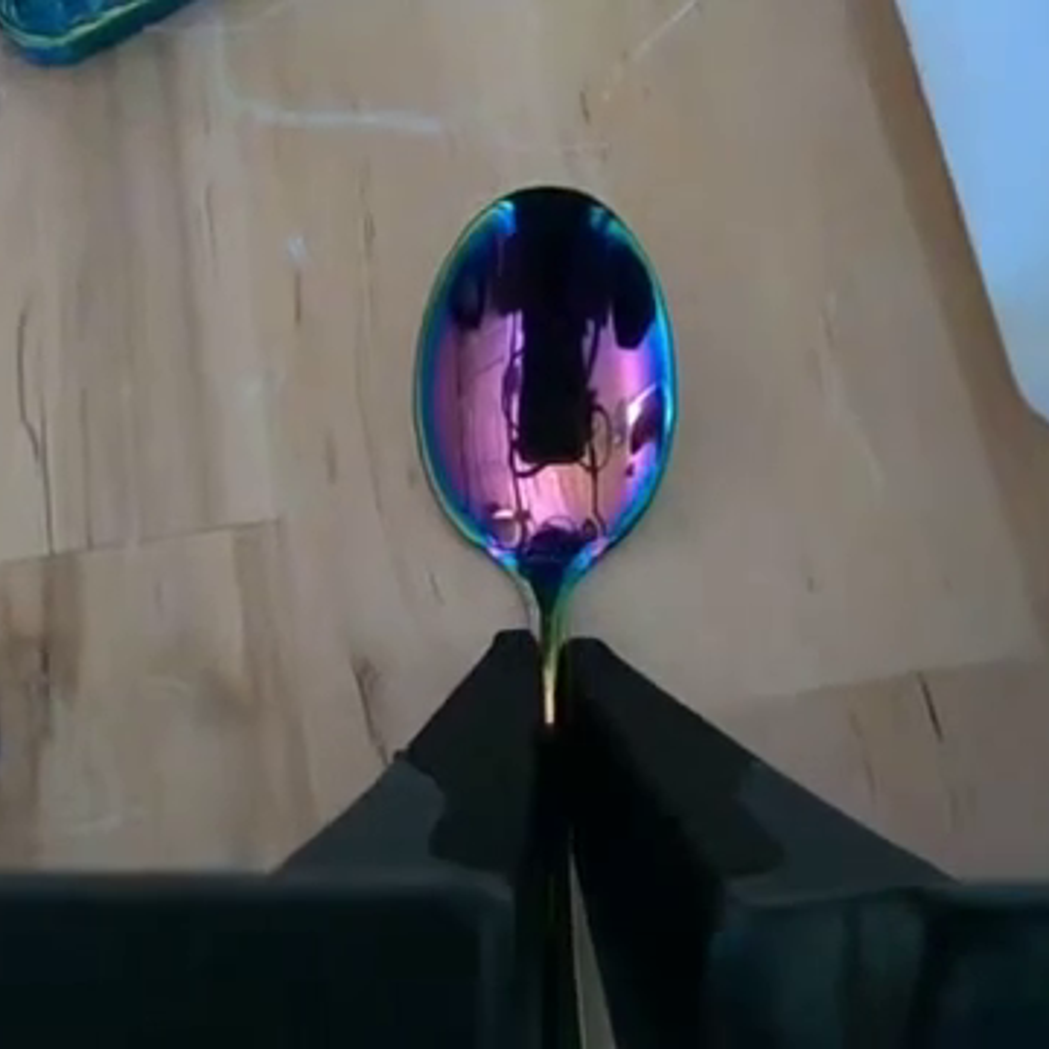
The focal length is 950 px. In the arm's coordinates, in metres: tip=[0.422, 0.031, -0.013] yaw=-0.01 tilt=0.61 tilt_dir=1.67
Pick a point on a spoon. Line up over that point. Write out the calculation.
Spoon: pixel (546, 368)
Spot straight below the gripper: (554, 682)
Error right in the picture ≈ 0.000 m
Error up in the picture ≈ 0.034 m
Picture right, in the arm's axes = (cos(yaw), sin(yaw)) = (cos(-0.01), sin(-0.01)) = (1.000, -0.010)
Picture up, in the arm's axes = (-sin(yaw), cos(yaw)) = (0.010, 1.000)
Move = error right · picture right + error up · picture up = 0.000 · (1.000, -0.010) + 0.034 · (0.010, 1.000) = (0.000, 0.034) m
New position = tip + move = (0.422, 0.031) + (0.000, 0.034) = (0.422, 0.065) m
Length of the move = √(0.000² + 0.034²) = 0.034 m
Lined up already (within 0.02 m)? 0.034 ≥ 0.02, so no
